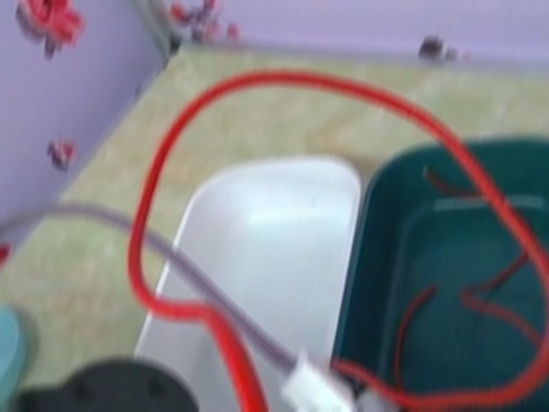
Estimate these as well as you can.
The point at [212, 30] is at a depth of 0.905 meters.
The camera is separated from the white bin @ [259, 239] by 0.618 meters.
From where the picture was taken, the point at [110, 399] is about 0.229 meters away.
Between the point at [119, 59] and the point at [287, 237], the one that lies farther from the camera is the point at [119, 59].
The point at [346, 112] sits 0.695 meters from the camera.
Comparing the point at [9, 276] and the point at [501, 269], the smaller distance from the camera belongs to the point at [501, 269].
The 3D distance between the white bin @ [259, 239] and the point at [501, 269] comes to 0.221 meters.
